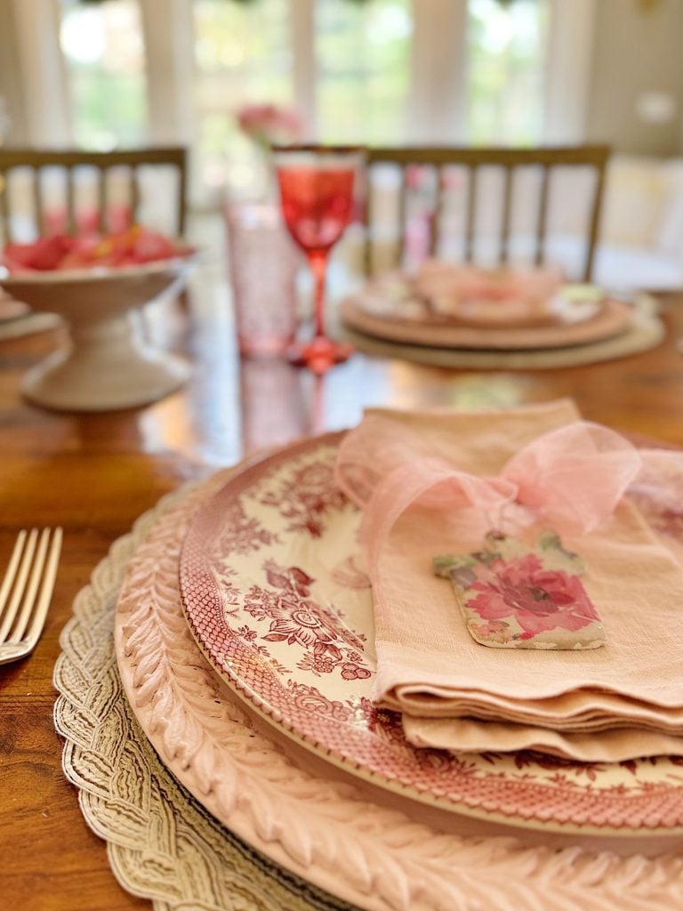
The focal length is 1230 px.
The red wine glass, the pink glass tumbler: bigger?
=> That's the red wine glass.
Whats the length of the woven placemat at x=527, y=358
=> I'd put the woven placemat at x=527, y=358 at 32.3 centimeters.
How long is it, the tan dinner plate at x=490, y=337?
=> Roughly 28.3 centimeters.
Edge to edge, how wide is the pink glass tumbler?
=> I'd say 6.3 centimeters.
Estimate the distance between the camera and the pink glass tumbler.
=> It's about 120.0 centimeters away.
